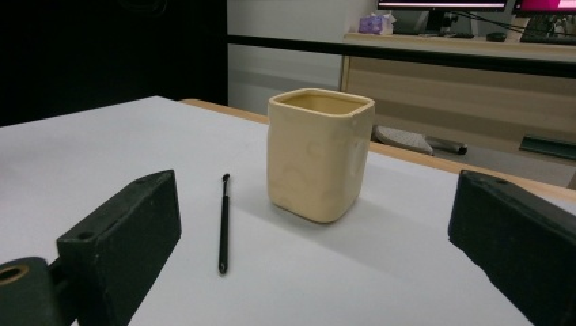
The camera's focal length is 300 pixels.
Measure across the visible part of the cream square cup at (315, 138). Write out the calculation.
Real span ≈ 13.0 cm
Opposite edges: (303, 216), (324, 90)
Apparent span = √((324 - 303)² + (216 - 90)²) = 128 px
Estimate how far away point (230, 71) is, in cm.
183.5
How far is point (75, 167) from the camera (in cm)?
36.2
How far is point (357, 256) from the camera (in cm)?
24.5
